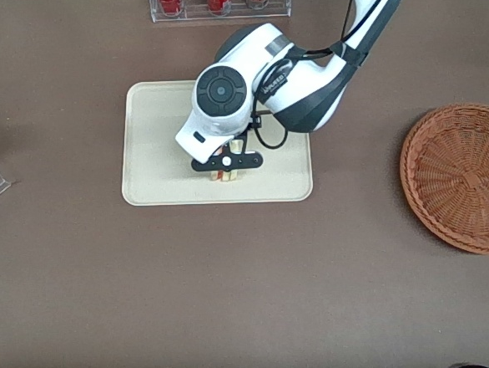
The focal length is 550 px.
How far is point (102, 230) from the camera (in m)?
1.066
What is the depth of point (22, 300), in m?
1.019
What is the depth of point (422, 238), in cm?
103.1
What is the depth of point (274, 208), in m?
1.065
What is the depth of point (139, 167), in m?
1.108
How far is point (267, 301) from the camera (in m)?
1.005
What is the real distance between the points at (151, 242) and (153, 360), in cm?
20.5
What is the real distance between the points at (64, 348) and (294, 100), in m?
0.629
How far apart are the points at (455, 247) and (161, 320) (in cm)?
54.9
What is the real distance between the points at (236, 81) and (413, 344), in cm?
60.2
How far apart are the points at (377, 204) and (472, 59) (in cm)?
38.3
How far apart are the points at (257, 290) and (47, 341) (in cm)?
39.1
